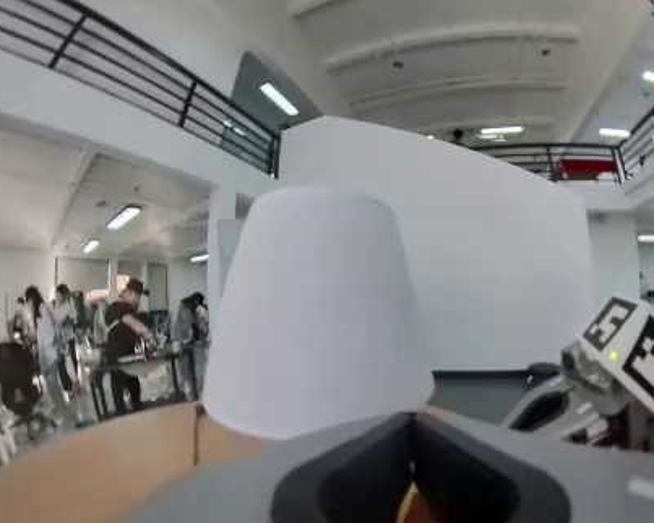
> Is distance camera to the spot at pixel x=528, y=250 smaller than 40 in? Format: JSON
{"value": false}
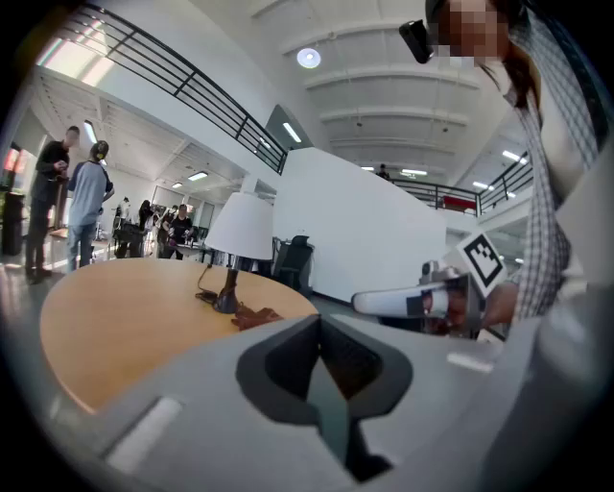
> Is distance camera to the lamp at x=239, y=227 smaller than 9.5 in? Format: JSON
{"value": false}
